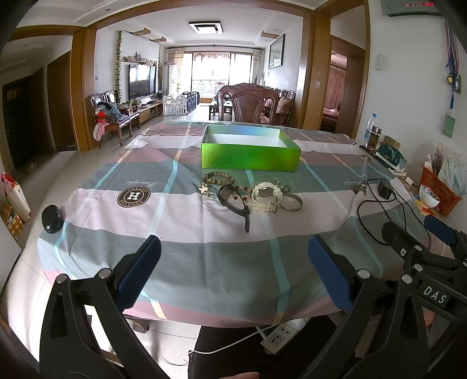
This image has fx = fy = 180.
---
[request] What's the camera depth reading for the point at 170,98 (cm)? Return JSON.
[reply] {"estimate_cm": 445.6}
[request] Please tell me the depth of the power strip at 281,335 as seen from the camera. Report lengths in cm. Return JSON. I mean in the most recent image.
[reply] {"estimate_cm": 31.7}
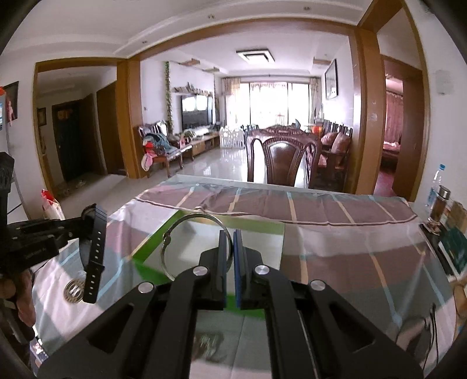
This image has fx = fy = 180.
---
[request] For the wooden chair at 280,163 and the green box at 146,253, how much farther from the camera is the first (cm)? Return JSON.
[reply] {"estimate_cm": 67.9}
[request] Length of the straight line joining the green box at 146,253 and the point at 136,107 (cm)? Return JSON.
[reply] {"estimate_cm": 332.2}
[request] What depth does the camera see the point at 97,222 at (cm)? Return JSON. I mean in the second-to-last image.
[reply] {"estimate_cm": 27.6}
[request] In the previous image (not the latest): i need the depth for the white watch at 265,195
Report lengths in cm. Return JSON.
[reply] {"estimate_cm": 39.3}
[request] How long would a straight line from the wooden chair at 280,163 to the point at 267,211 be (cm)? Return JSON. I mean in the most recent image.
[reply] {"estimate_cm": 51.7}
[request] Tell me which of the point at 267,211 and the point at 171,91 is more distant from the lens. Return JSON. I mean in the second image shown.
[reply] {"estimate": "point at 171,91"}
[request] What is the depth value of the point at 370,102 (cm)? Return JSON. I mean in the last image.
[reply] {"estimate_cm": 140.6}
